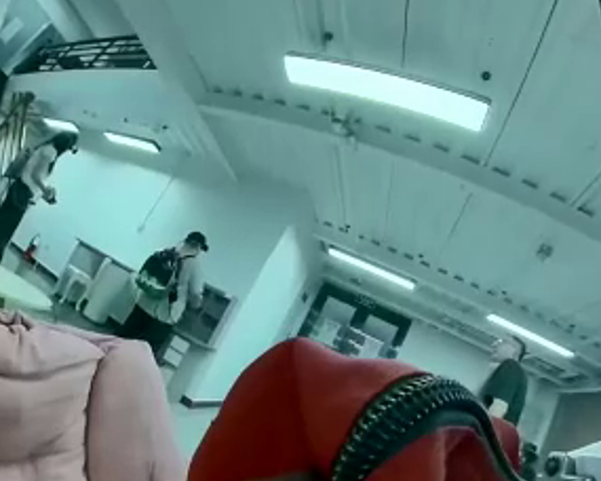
Question: What is the depth value of the black zipper located at (x=378, y=463)?
A. 0.07 m B. 0.04 m
Answer: A

Question: Under 5 m from the camera, the spot at (x=564, y=256)?
A. Yes B. No
Answer: A

Question: What's the range from the camera to the spot at (x=450, y=138)?
A. 2.27 m B. 3.90 m
Answer: A

Question: The spot at (x=34, y=271) from the black zipper located at (x=378, y=463), distance?
A. 5.71 m B. 10.88 m
Answer: A

